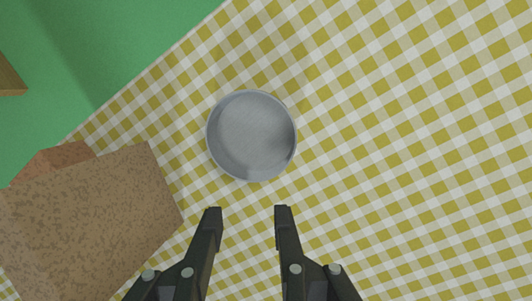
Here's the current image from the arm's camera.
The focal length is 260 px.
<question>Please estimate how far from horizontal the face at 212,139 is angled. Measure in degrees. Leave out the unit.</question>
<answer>80</answer>
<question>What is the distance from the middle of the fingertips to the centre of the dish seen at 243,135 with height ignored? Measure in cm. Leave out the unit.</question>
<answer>4</answer>
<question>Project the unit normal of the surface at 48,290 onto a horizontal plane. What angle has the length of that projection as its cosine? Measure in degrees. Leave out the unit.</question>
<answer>90</answer>
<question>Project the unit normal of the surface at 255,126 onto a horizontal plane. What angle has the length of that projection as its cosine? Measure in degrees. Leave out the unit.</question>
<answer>90</answer>
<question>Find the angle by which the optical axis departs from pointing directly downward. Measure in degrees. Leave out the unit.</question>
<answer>18</answer>
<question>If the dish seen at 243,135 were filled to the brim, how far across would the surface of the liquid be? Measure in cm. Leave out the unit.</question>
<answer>7</answer>
